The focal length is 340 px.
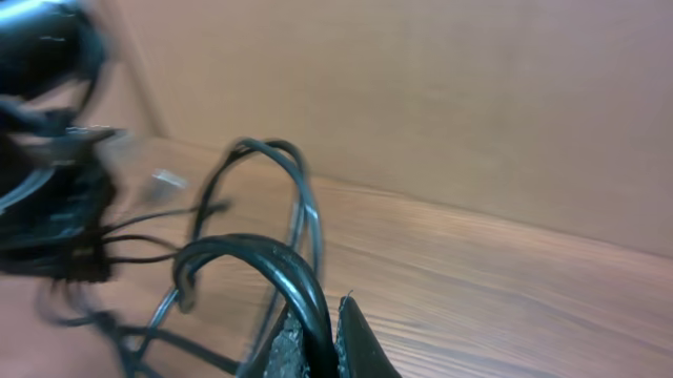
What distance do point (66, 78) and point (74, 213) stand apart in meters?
0.085

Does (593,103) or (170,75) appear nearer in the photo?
(593,103)

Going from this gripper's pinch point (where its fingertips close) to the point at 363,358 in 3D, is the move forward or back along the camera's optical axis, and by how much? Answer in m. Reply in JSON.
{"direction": "back", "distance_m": 0.035}

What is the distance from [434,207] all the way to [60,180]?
1.857ft

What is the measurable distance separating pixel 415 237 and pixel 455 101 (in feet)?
0.775

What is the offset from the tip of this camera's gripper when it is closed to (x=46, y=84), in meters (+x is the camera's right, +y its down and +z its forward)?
(-0.161, -0.092, 0.095)

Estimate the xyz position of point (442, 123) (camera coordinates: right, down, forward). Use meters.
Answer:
(0.178, -0.105, 0.560)

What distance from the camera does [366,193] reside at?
0.695m

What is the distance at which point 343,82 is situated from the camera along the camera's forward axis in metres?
0.597

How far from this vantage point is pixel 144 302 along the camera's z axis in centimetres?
54.4

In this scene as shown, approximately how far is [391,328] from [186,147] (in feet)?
2.319

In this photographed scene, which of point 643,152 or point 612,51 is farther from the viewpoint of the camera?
point 643,152

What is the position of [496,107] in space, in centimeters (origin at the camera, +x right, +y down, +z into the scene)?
(24.4, -11.9, 50.7)

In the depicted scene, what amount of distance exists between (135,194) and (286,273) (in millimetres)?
808

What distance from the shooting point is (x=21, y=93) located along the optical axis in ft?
0.601

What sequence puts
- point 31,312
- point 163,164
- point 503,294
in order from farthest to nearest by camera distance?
1. point 163,164
2. point 31,312
3. point 503,294

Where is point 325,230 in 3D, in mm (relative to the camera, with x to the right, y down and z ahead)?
(-15, 80, 628)

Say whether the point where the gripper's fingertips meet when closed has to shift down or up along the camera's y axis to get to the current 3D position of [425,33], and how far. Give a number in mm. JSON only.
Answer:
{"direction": "up", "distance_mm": 257}

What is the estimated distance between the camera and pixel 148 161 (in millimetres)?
874

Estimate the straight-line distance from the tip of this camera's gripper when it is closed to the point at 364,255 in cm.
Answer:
48.9

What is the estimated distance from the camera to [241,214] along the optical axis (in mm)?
683

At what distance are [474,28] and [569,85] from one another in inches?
5.73

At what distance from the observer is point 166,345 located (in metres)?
0.484

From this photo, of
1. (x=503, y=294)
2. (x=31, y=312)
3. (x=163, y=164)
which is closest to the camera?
(x=503, y=294)

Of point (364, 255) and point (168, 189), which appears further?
point (168, 189)

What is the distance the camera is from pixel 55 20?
18.5 cm

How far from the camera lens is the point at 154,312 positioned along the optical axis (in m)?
0.528
